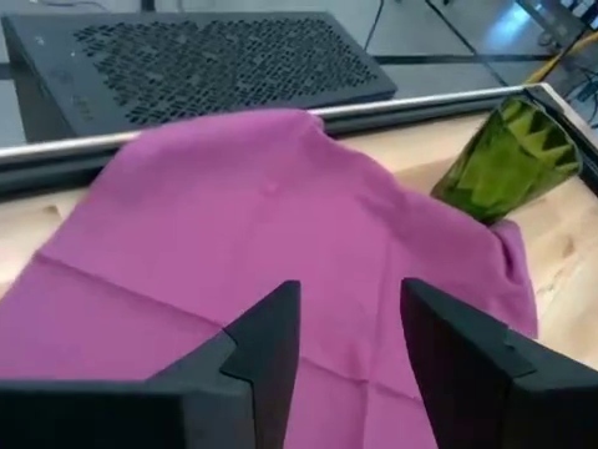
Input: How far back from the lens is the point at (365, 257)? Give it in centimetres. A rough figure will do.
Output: Approximately 33 cm.
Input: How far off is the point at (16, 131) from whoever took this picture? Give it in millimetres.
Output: Approximately 1100 mm.
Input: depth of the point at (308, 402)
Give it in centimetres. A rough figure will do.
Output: Approximately 25 cm.
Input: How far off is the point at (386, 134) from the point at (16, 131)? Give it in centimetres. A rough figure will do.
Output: Approximately 108 cm.
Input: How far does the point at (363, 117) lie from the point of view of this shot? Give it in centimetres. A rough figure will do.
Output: Approximately 42 cm.
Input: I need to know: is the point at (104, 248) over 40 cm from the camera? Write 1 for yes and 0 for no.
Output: 0
